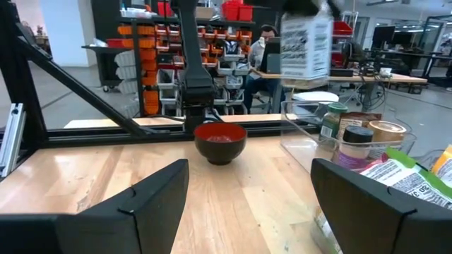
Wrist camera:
Q1. find the forward offset of the packet at (354, 118) from the fingertips along the approach axis
A1. 0.336 m.

Q2. Give the horizontal offset in the image from the fingertips to the lid at (358, 134).
A2. Right 0.207 m.

Q3. tool tip to the bowl at (217, 144), distance please
A3. 0.337 m.

Q4. How much left-right adjustment before the fingers are lined up with the packet at (354, 118)?
A4. Right 0.242 m.

